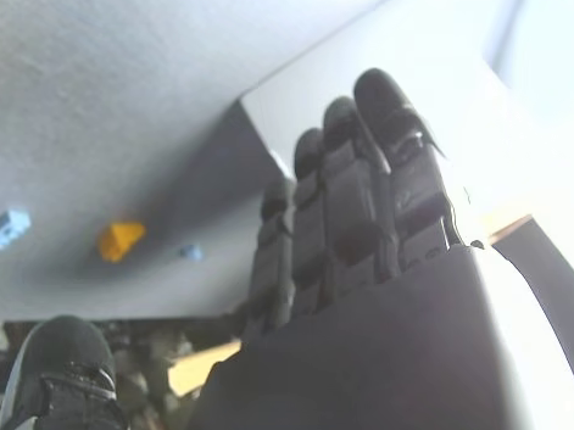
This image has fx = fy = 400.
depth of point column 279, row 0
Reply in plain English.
From the viewpoint of this photo, point column 279, row 0 is 23.8cm away.

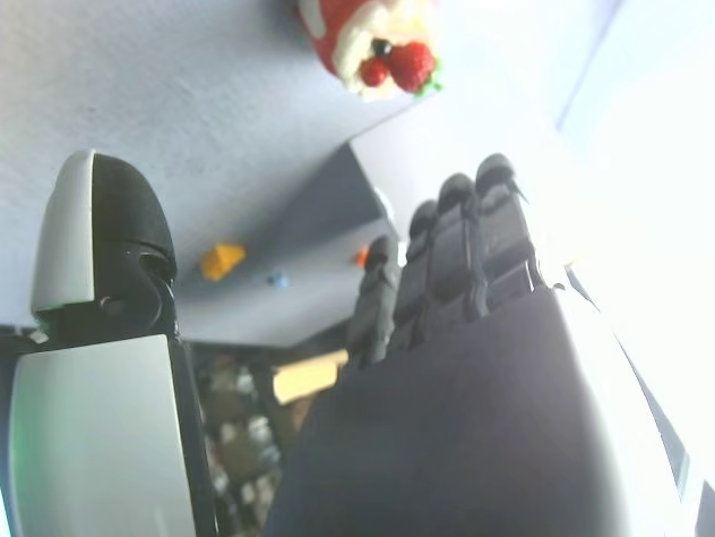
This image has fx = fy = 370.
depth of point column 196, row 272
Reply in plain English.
From the viewpoint of this photo, point column 196, row 272 is 40.8cm away.

